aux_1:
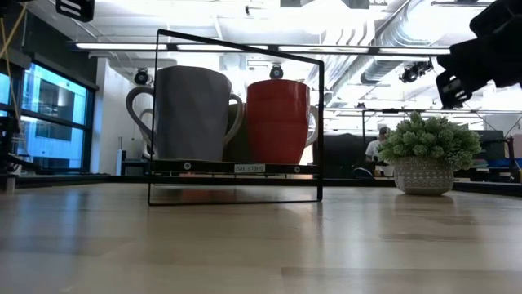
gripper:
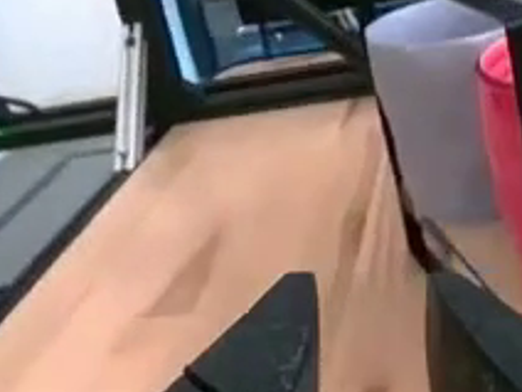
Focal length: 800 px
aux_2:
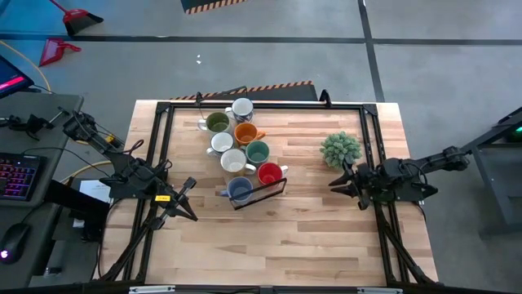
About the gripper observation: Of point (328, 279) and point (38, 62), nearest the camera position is point (328, 279).
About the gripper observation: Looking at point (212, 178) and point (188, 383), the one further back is point (212, 178).
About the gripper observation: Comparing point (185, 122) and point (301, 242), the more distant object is point (185, 122).
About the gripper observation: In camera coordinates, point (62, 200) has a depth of 70.8 cm.
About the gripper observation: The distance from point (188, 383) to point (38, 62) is 345.9 cm.
